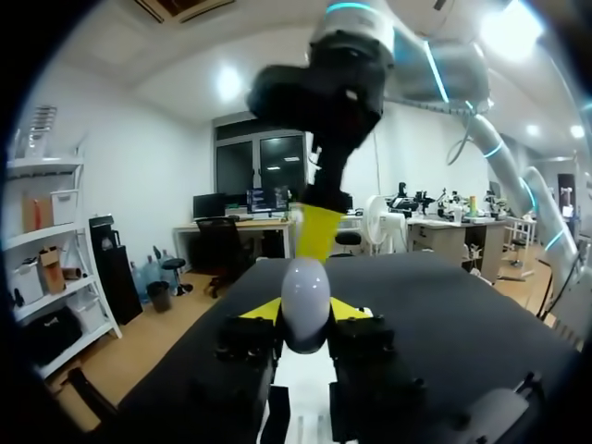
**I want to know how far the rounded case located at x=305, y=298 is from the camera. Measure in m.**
0.09 m

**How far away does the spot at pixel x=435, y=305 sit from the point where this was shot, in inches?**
12 in

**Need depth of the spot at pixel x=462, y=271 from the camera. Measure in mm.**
431 mm

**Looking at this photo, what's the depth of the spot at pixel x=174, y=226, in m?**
2.31 m

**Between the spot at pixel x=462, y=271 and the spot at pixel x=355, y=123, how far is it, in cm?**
57 cm

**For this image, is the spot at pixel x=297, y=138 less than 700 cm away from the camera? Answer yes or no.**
Yes

